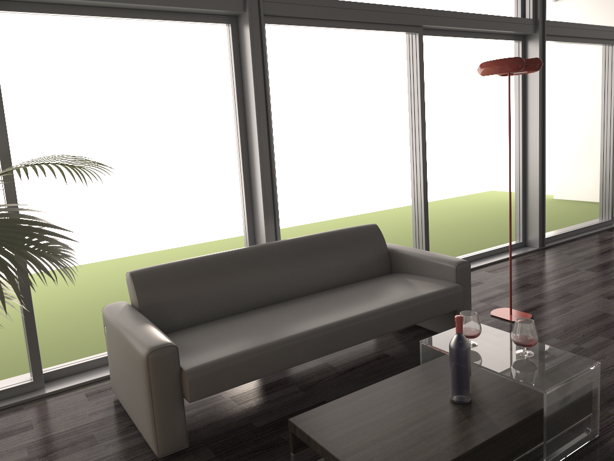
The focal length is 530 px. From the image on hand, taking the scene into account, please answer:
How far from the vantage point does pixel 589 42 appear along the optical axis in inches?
234

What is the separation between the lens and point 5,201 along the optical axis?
9.82ft

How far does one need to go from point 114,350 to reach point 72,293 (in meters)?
2.73

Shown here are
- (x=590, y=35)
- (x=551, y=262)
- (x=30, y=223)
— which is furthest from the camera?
(x=590, y=35)

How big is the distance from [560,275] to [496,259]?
0.69 meters

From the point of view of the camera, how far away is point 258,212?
150 inches

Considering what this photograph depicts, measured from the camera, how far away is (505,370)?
7.44 ft

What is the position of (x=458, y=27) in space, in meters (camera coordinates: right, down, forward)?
(1.34, -1.61, 4.72)

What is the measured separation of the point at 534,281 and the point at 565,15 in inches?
223

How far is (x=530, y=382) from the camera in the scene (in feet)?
7.06

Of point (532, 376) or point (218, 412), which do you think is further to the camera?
point (218, 412)

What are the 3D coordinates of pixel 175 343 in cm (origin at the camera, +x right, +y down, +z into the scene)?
(-66, 67, 266)

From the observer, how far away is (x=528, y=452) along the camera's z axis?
6.94ft

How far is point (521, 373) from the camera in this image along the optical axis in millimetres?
2239

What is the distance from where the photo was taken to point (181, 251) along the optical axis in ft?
22.1

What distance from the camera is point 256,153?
3710 millimetres

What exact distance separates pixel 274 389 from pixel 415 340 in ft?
3.48

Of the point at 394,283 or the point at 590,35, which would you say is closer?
the point at 394,283

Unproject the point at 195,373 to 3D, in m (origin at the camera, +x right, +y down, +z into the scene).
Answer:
(-0.49, 0.72, 2.33)

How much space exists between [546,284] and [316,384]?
97.8 inches

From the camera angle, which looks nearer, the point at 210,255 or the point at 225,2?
the point at 210,255

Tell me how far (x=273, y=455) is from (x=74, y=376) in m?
1.56

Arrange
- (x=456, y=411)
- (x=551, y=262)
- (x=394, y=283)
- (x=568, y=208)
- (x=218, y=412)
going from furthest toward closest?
(x=568, y=208), (x=551, y=262), (x=394, y=283), (x=218, y=412), (x=456, y=411)
